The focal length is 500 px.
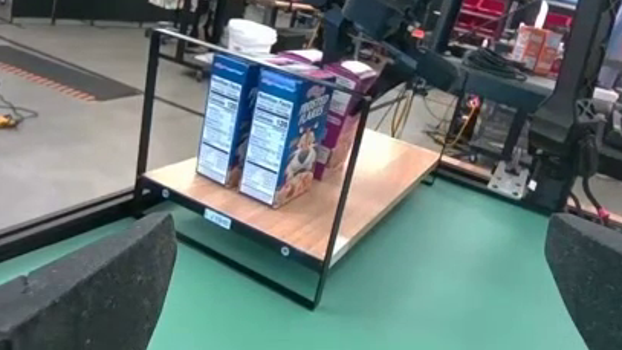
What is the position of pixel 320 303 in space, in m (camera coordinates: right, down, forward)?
(0.008, 0.104, 0.408)

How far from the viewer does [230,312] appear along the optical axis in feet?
1.227

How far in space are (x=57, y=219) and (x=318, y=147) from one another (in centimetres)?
23.8

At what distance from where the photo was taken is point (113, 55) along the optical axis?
4.109 m

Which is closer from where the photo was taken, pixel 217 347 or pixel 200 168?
pixel 217 347

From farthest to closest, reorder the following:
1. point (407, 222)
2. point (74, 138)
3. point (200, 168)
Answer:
point (74, 138) → point (407, 222) → point (200, 168)

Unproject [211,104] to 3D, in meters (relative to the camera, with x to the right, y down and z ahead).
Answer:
(-0.091, -0.065, 0.452)

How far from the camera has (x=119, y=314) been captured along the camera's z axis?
85 mm

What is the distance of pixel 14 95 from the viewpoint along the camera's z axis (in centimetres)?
298.2

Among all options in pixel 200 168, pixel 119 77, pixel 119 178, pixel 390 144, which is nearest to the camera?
pixel 200 168

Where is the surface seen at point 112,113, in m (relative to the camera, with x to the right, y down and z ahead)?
(-1.210, -0.375, 3.015)

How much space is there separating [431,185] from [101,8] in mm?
4455

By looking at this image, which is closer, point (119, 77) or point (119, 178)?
point (119, 178)

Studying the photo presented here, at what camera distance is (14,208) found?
1908 mm

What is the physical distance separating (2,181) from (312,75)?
2086mm

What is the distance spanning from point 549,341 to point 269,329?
24.3 cm

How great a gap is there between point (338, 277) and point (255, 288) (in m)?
0.080

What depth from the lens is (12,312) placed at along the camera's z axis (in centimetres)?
6.5

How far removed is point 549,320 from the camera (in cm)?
45.7

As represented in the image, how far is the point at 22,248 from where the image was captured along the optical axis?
0.386 metres

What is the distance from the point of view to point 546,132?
26.26 inches

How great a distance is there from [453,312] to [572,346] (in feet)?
0.341

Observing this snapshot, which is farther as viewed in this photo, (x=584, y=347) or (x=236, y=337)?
(x=584, y=347)
